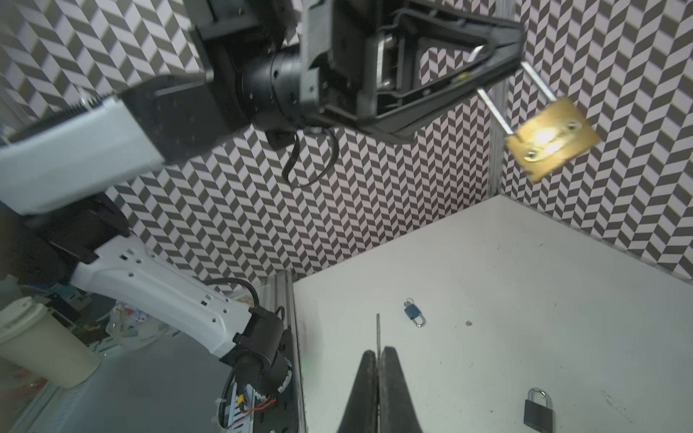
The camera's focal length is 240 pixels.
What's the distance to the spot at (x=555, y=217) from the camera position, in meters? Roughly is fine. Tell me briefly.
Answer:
The spot at (x=555, y=217) appears at a camera distance of 0.67 m.
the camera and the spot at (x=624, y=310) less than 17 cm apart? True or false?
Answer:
False.
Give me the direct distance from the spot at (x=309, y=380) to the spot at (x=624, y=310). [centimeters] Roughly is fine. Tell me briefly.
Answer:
Straight-line distance, the spot at (x=309, y=380) to the spot at (x=624, y=310): 57 cm.
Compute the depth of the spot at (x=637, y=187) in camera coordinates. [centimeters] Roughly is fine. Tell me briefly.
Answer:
From where the picture was taken, the spot at (x=637, y=187) is about 48 cm away.
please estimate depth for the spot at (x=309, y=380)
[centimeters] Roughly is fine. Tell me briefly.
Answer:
The spot at (x=309, y=380) appears at a camera distance of 44 cm.
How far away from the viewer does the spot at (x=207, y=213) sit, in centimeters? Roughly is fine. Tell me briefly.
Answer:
Seen from the camera, the spot at (x=207, y=213) lies at a depth of 57 cm.
